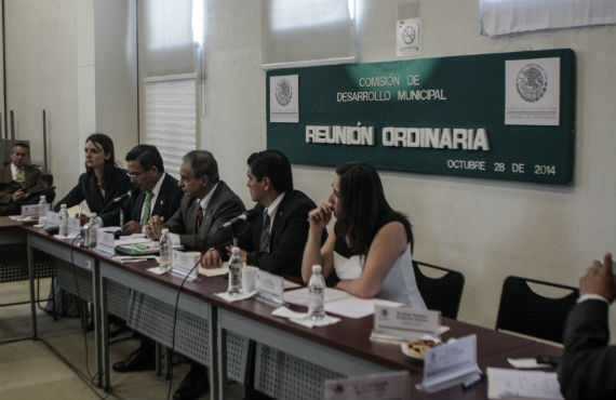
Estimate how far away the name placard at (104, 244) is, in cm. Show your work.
Edges: (104, 231), (104, 255)
Physical size ≈ 13.0 cm
Apparent size = 255 - 231 = 24 px
Focal length ≈ 690 px
Depth = focal length · physical size / apparent size = 690 · 13.0 / 24 = 373.8 cm
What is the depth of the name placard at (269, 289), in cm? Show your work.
Edges: (258, 269), (283, 303)
Physical size ≈ 16.3 cm
Apparent size = √((283 - 258)² + (303 - 269)²) = 42 px
Depth = focal length · physical size / apparent size = 690 · 16.3 / 42 = 267.8 cm
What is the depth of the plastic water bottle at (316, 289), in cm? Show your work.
Edges: (316, 264), (316, 320)
Physical size ≈ 19.5 cm
Apparent size = 320 - 264 = 56 px
Depth = focal length · physical size / apparent size = 690 · 19.5 / 56 = 240.3 cm
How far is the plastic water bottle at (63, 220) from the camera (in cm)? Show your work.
Edges: (63, 203), (63, 236)
Physical size ≈ 20.3 cm
Apparent size = 236 - 203 = 33 px
Depth = focal length · physical size / apparent size = 690 · 20.3 / 33 = 424.5 cm
